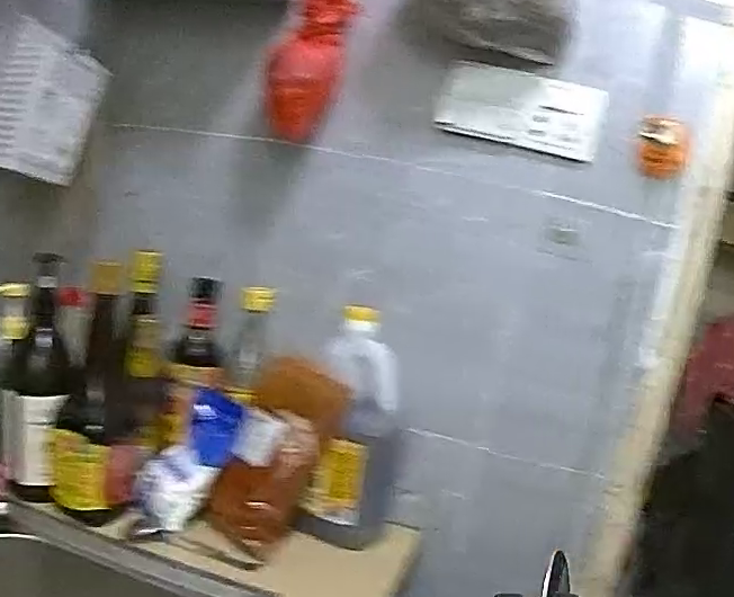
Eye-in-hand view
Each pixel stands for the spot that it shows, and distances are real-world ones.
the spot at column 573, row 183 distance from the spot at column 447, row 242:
15 centimetres.
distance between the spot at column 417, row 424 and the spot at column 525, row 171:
31 centimetres.
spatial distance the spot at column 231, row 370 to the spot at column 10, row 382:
27 centimetres.
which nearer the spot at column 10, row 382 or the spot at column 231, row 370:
The spot at column 10, row 382.
